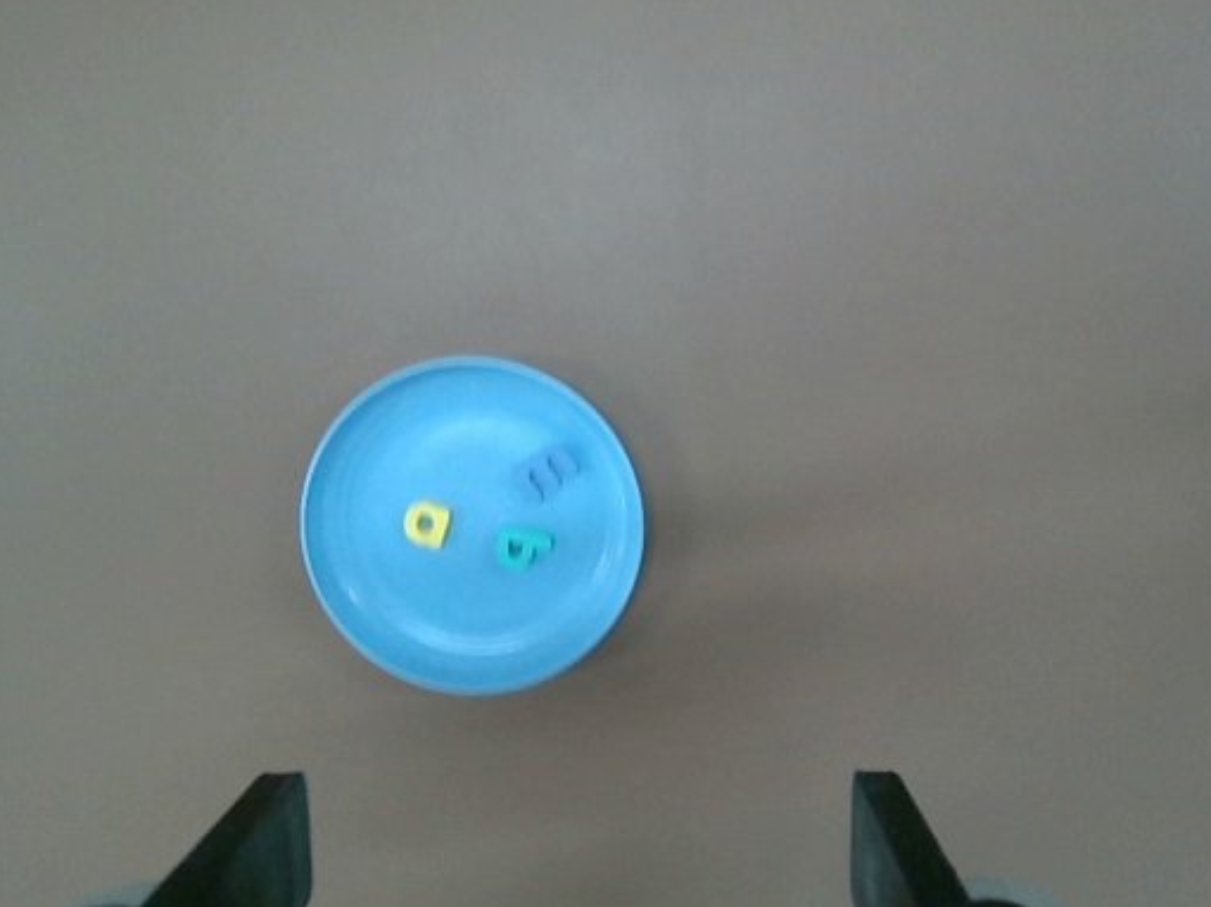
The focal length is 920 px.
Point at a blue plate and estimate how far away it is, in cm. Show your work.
Position in the image: (478, 611)
Edge pixels: (302, 524), (642, 524)
Apparent size = 642 - 302 = 340 px
Actual size ≈ 19.7 cm
Distance from the camera = focal length * actual size / apparent size = 920 * 19.7 / 340 = 53.3 cm
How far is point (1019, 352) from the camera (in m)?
0.55
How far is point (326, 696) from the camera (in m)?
0.57
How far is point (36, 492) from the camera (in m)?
0.55
